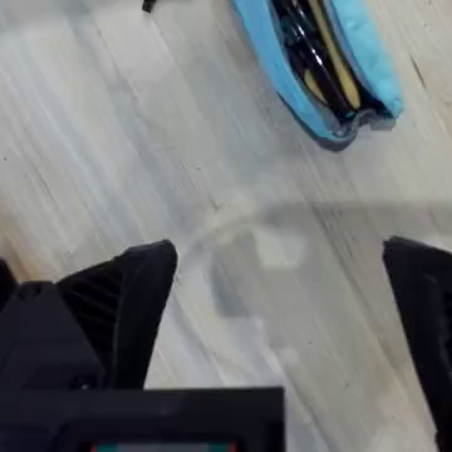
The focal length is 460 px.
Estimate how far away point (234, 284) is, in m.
0.417
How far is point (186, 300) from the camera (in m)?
0.420
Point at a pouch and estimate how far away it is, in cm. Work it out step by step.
Pixel: (275, 24)
Opposite edges: (271, 81), (375, 35)
Span in the image = √((375 − 271)² + (81 − 35)²) = 114 px
True span ≈ 7.8 cm
Depth = focal length × true span / span in the image = 460 × 7.8 / 114 = 31.5 cm
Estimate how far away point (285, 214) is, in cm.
40.9
